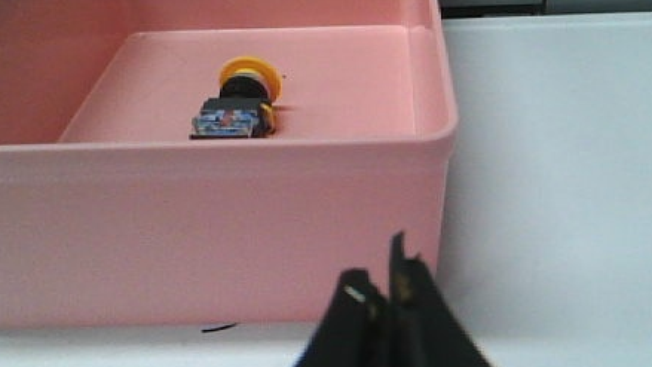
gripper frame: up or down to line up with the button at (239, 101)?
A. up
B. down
B.
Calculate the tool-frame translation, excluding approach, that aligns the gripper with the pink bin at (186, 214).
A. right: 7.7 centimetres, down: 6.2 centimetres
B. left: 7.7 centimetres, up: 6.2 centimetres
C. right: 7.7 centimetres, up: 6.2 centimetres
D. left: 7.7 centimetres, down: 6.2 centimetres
D.
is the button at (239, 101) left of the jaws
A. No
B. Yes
B.
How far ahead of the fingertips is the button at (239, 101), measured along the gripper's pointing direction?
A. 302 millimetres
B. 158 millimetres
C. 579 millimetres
A.
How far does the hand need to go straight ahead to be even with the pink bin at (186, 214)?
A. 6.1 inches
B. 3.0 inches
A.
